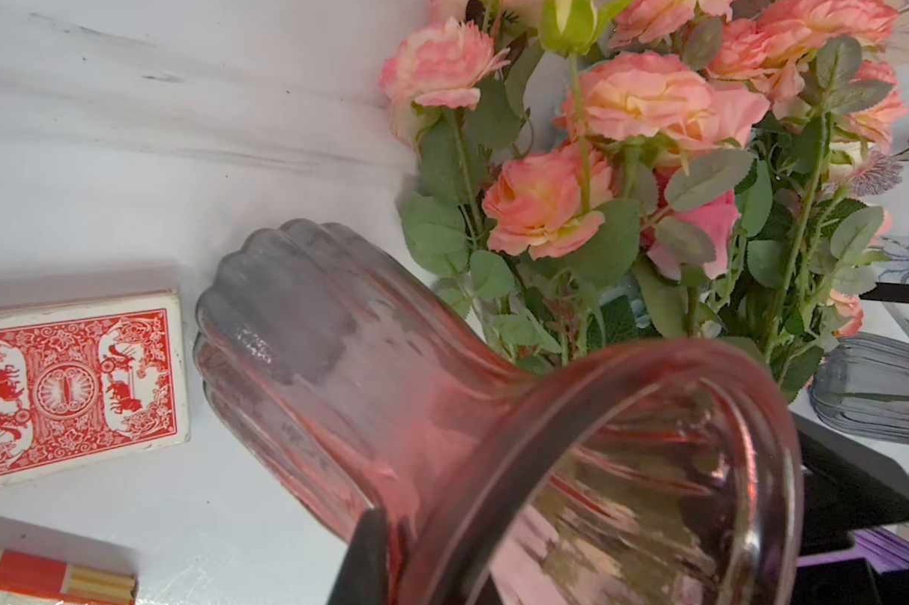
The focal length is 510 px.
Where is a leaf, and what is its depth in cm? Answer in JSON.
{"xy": [716, 171], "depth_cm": 23.1}
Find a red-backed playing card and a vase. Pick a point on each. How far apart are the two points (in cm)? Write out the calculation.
Red-backed playing card: at (51, 387), depth: about 20.7 cm
Vase: at (890, 390), depth: about 49.1 cm
Difference in the image plane: about 61.7 cm
Depth difference = 49.1 - 20.7 = 28.4 cm
Distance = sqrt(difference in the image plane^2 + depth difference^2) = sqrt(61.7^2 + 28.4^2) = 67.9 cm
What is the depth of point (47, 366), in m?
0.206
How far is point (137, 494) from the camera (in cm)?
24.0
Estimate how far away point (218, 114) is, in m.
0.251
